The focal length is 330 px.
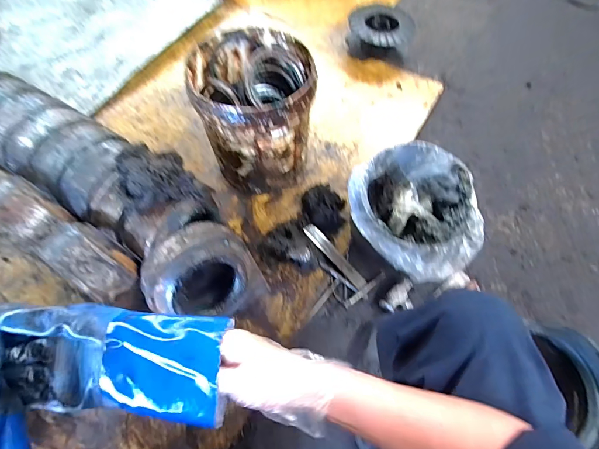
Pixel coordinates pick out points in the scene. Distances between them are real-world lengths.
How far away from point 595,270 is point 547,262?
157 mm

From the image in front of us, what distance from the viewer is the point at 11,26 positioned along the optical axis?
1.394 meters

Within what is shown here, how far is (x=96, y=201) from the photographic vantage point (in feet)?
2.449

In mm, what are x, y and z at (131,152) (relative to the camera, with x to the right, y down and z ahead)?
(-374, -159, 744)

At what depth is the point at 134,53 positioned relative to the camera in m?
1.284

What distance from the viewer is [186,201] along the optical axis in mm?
732

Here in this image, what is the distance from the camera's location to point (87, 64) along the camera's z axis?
1284 mm

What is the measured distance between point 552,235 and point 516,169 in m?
0.243

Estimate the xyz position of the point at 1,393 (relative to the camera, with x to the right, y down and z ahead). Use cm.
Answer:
(-27.6, 15.7, 31.2)

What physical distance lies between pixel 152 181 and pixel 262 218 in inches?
14.14

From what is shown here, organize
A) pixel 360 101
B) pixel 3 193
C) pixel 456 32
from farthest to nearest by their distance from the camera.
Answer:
pixel 456 32 → pixel 360 101 → pixel 3 193

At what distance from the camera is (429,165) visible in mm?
884

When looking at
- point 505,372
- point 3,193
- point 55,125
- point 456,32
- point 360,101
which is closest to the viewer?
point 505,372

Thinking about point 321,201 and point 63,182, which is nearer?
point 63,182

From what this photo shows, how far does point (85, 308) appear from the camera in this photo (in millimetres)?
327

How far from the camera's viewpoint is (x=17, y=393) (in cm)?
33.4

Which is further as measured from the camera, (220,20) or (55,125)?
(220,20)

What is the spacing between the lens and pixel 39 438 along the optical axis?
74.3cm

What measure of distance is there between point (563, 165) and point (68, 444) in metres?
1.644

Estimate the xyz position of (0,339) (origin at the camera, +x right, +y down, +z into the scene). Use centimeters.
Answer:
(-28.5, 11.0, 32.1)

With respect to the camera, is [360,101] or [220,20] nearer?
[360,101]

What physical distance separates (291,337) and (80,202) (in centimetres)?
59.2

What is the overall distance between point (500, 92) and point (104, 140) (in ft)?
4.420
